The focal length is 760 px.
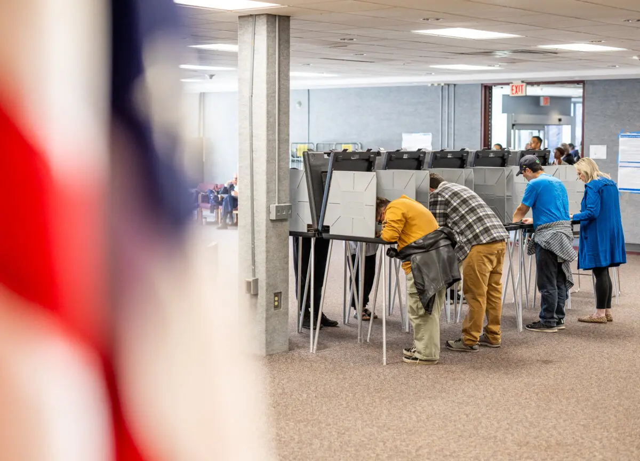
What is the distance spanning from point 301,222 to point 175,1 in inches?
206

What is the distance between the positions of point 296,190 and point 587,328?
2.82 m

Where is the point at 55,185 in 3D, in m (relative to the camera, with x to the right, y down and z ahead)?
(-0.17, -0.03, 0.50)

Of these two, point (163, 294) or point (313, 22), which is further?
point (313, 22)

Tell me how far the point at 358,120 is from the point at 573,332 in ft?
28.2

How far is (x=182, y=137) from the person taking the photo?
0.53 metres

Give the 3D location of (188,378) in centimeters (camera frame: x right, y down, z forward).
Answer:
(-10, 11, 58)

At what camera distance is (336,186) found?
5609 mm

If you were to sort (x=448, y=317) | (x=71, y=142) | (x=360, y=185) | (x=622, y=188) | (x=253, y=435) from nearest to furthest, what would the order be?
(x=71, y=142)
(x=253, y=435)
(x=360, y=185)
(x=448, y=317)
(x=622, y=188)

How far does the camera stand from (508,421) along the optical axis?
4180mm

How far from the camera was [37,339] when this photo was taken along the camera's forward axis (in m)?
0.51

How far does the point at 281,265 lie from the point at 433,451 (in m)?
2.18

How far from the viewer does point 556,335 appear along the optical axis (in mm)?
6301

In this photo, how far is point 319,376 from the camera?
198 inches

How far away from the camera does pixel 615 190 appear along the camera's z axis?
6.56 meters

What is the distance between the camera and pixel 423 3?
17.0 ft

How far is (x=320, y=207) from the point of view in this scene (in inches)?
227

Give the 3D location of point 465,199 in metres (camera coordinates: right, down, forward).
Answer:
(1.06, -0.22, 5.57)

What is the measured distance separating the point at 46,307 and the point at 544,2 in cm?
521

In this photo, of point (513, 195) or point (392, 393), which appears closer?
point (392, 393)

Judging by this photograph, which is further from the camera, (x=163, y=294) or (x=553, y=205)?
(x=553, y=205)

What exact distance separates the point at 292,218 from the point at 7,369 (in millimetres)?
5329

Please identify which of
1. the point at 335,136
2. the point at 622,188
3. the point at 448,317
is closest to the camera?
the point at 448,317
